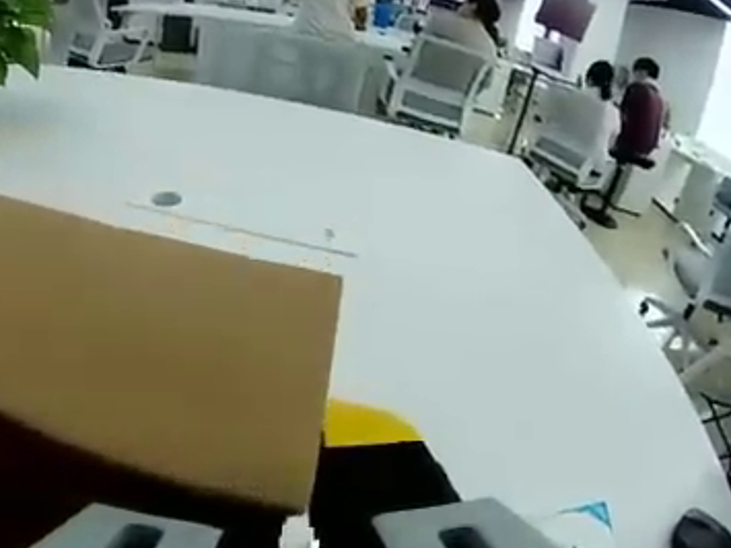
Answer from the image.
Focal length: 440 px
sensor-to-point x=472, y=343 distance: 17 inches.
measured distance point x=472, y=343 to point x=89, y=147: 24 inches.
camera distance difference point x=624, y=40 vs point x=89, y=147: 164 inches.
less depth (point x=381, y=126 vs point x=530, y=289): Point x=530, y=289.
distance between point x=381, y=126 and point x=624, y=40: 236 inches.
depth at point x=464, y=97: 92 inches.
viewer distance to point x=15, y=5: 16 inches.
